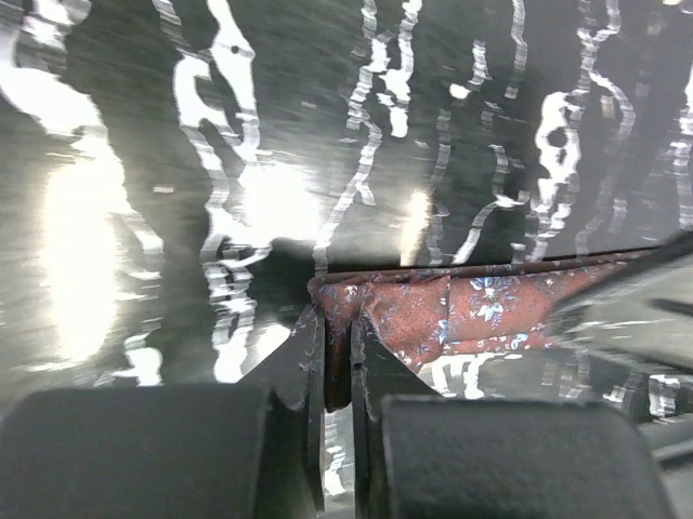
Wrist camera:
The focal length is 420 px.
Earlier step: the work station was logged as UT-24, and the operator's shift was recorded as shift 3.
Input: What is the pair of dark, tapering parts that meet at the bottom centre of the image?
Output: They are the jaws of a gripper.
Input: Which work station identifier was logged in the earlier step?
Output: The work station was logged as UT-24.
Input: How far into the scene is the cloth @ (476, 308), counting from the camera? I need it in cm.
Output: 19.9 cm
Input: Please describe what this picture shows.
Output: A dark gripper holds a folded, reddish-brown floral fabric above a shiny, dark surface with irregular white streaks.
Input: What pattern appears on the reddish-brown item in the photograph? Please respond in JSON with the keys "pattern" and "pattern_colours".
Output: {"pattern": "floral", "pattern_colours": ["light blue", "white"]}
